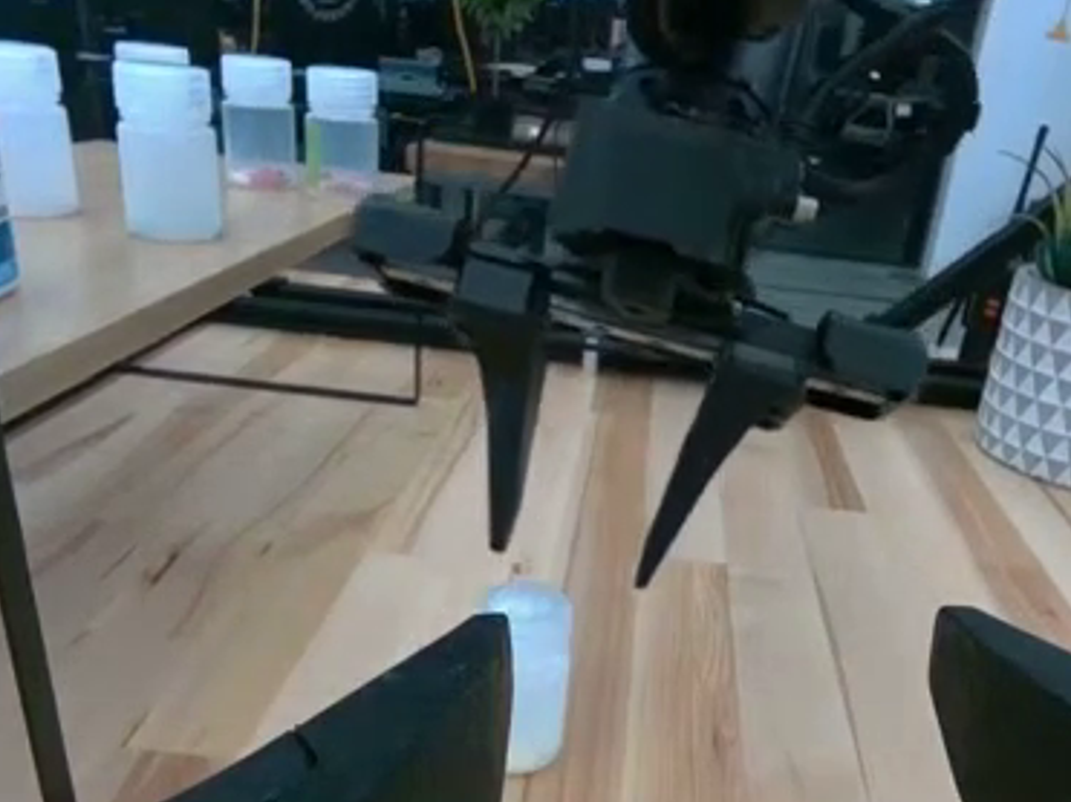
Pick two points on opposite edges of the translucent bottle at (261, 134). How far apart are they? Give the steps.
Actual size ≈ 6.0 cm
Opposite edges: (261, 56), (261, 188)
Size in the image = 188 - 56 = 132 px
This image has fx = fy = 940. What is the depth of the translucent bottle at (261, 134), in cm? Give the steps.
Depth = focal length × actual size / size in the image = 940 × 6.0 / 132 = 42.7 cm
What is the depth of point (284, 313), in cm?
74.4
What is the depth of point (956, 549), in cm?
52.1
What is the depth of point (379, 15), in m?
3.411
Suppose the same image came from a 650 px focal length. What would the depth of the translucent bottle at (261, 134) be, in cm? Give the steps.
Depth = focal length × actual size / size in the image = 650 × 6.0 / 132 = 29.5 cm
